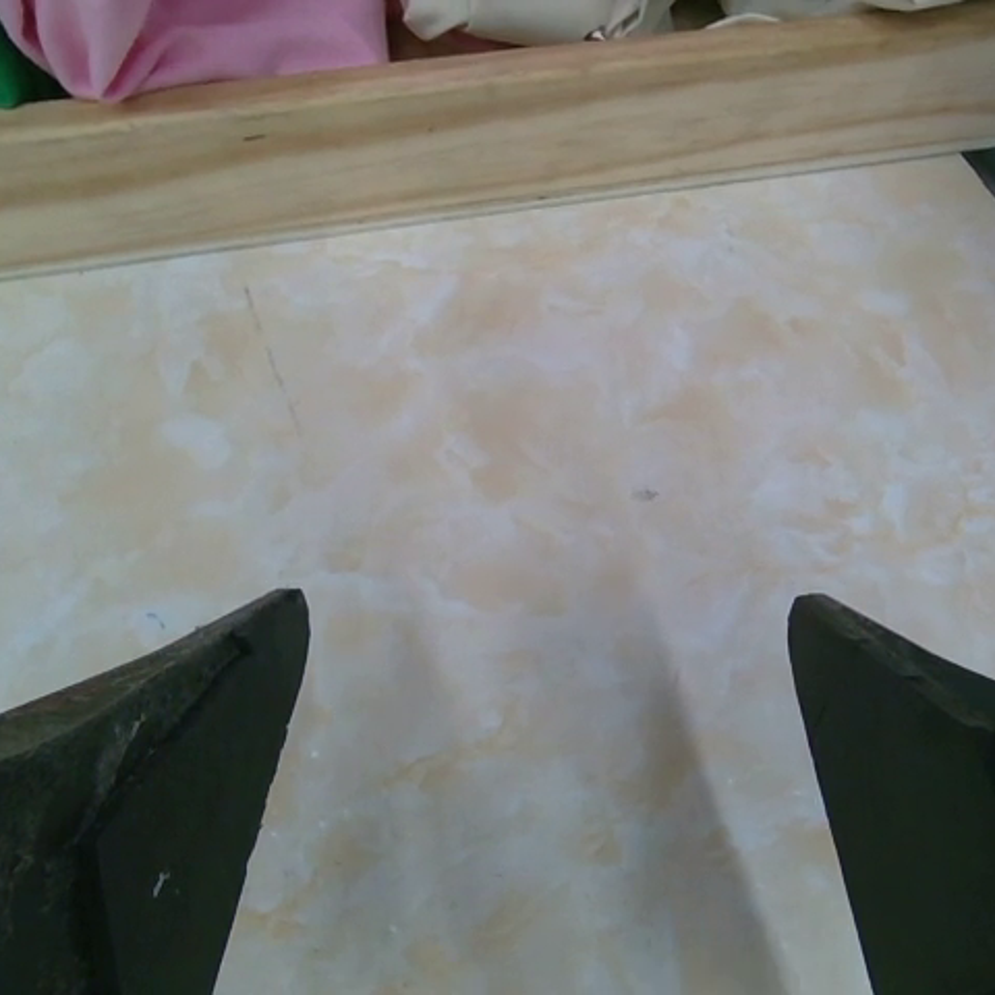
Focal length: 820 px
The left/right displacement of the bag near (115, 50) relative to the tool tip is 4.6 in to the left.
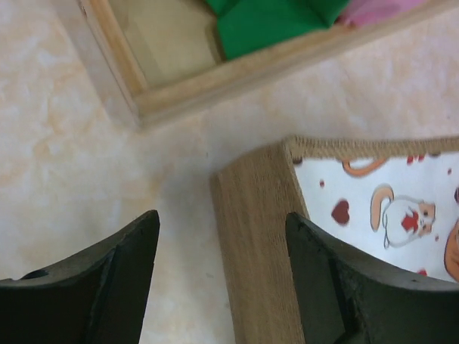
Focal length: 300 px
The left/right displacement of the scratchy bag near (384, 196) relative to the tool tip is 4.1 in to the right.
